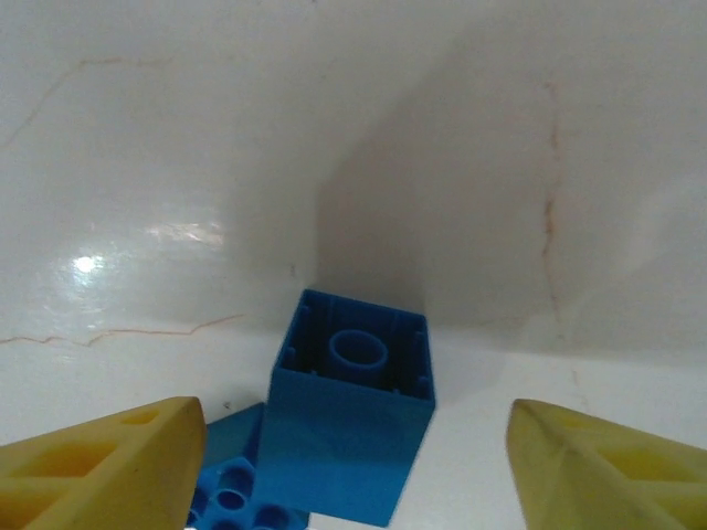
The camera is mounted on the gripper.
<question>What's the distance from the claw tips to the blue lego brick at (349,411) (centimeters)?</question>
<answer>The distance from the fingertips to the blue lego brick at (349,411) is 1.2 cm.</answer>
